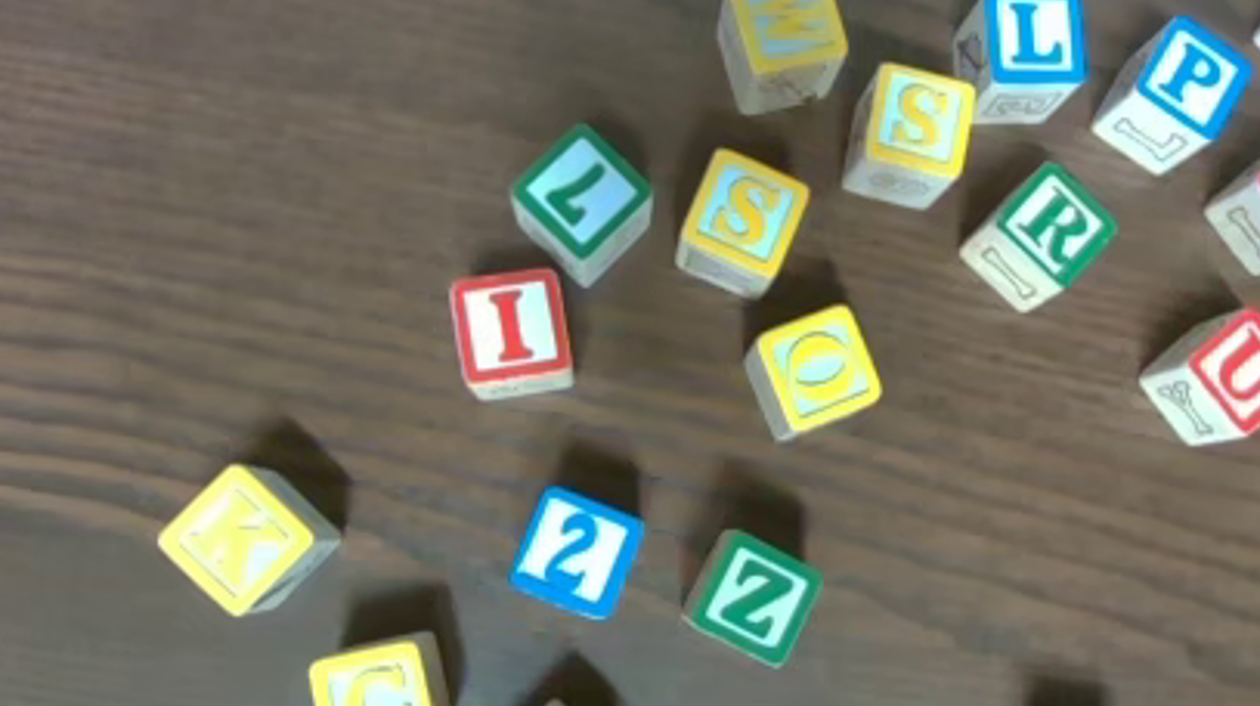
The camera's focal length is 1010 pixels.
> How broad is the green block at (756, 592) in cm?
3.2 centimeters
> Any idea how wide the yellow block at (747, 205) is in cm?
3.0 centimeters
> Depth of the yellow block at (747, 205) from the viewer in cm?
28.8 centimeters
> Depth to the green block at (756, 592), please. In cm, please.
28.5 centimeters
